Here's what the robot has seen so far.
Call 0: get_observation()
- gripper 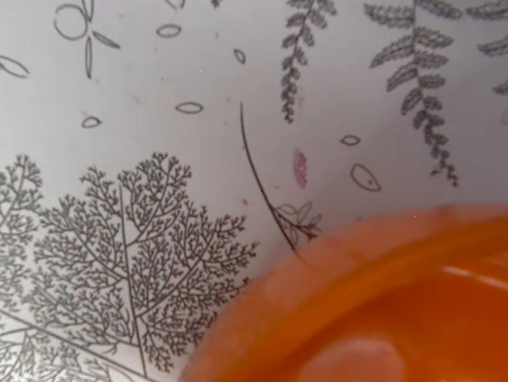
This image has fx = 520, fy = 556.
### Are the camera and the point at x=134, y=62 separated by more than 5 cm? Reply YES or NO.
YES.

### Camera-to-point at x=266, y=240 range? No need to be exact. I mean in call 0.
12 cm.

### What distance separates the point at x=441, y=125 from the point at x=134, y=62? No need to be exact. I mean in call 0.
7 cm.

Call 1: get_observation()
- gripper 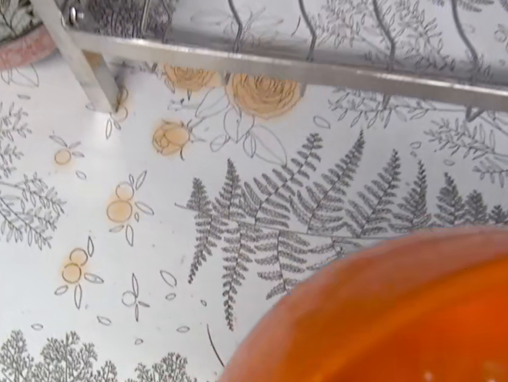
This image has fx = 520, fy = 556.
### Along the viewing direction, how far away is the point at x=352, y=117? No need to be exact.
27 cm.

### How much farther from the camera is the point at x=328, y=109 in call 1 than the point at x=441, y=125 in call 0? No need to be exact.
15 cm.

